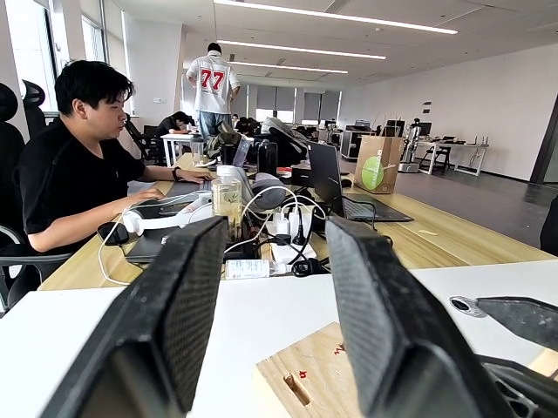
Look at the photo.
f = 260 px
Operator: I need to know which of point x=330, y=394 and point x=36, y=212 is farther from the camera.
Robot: The more distant is point x=36, y=212.
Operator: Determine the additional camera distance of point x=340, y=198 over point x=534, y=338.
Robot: Point x=340, y=198 is farther by 71.9 cm.
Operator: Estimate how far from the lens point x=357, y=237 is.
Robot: I'd estimate 7.5 cm.
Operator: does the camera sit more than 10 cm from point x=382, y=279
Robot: No.
